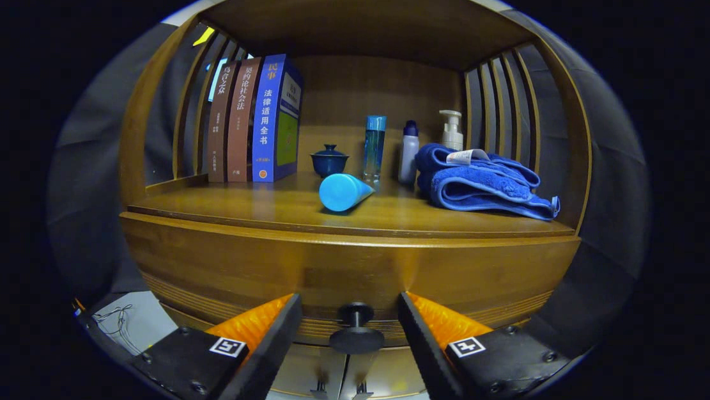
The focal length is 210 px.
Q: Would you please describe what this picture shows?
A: A two-fingered gripper faces a wooden shelf holding three upright books, a small dark lidded pot, a light blue tube, some bottles and a folded blue towel, with a round-knobbed drawer below.
Q: Estimate the camera's range to the point at pixel 374,148. Answer in inches. Digits only.
A: 14.9
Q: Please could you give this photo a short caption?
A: Gripper facing a wooden shelf of household items
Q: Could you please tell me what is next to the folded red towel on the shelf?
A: The folded towel is actually blue, and bottles stand next to it.
Q: distance from the white bottle at pixel 409,150 to the pump bottle at pixel 452,129 (inches)? Digits only.
A: 4.6
